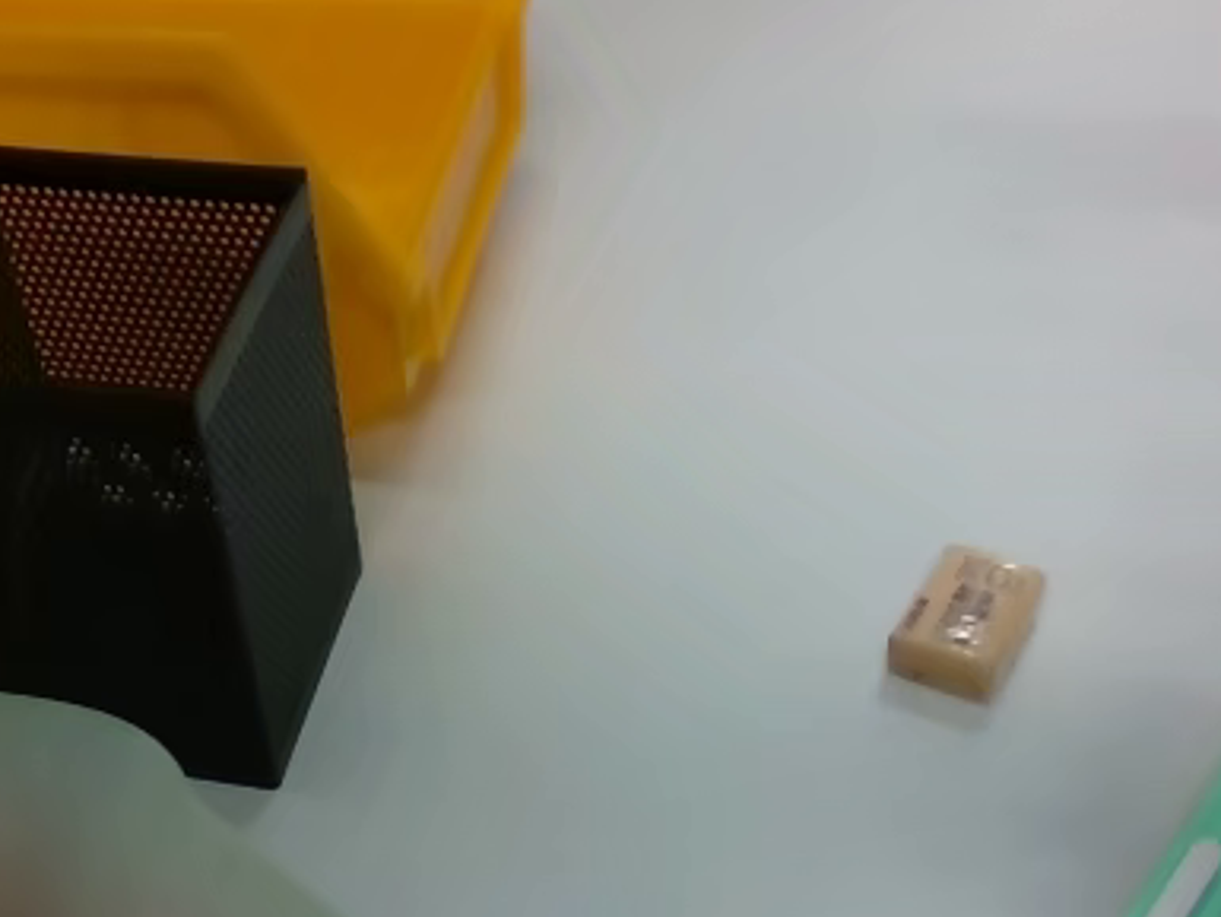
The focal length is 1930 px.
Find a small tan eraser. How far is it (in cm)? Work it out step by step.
Position in the image: (959, 642)
Opposite edges: (910, 605), (1022, 640)
Size in the image = sqrt((1022 - 910)^2 + (640 - 605)^2) = 117 px
Physical size: about 2.4 cm
Depth = focal length * physical size / size in the image = 1930 * 2.4 / 117 = 39.6 cm
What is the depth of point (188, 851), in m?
0.338
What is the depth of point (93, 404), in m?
0.341
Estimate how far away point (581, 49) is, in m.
0.602
